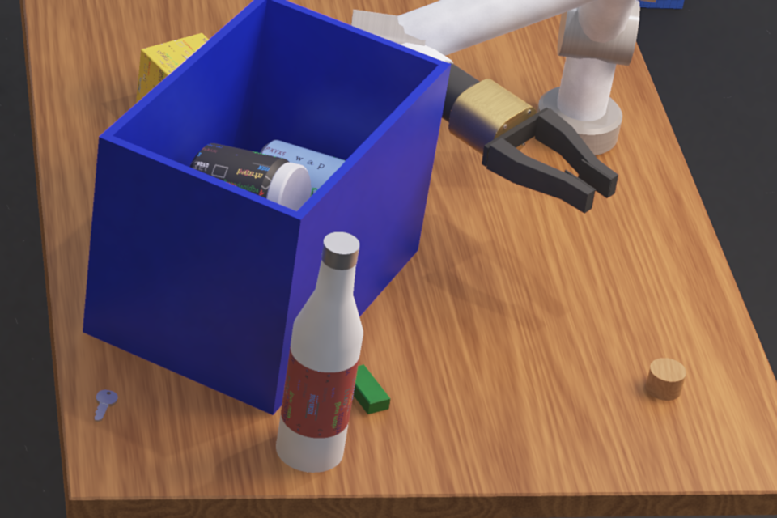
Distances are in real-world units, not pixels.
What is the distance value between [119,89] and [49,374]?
676mm

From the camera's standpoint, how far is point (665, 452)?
242.6cm

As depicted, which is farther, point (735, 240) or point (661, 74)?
point (661, 74)

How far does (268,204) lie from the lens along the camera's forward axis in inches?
89.49

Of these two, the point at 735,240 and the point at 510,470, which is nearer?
the point at 510,470

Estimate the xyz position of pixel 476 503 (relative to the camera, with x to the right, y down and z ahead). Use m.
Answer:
(0.077, 0.215, 2.352)

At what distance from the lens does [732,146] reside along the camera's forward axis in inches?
156.05

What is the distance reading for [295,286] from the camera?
2.315 m

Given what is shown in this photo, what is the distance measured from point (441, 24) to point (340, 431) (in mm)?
472

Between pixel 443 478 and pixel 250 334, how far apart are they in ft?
0.699

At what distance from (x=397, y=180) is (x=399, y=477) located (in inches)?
11.48

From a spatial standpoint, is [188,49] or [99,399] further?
[188,49]

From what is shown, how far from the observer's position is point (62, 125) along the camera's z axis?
2705 millimetres

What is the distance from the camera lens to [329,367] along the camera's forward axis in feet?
7.442

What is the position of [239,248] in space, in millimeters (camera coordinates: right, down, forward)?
(-129, -9, 2310)

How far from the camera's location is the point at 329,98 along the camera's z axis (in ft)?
8.401

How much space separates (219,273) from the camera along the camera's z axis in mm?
2335
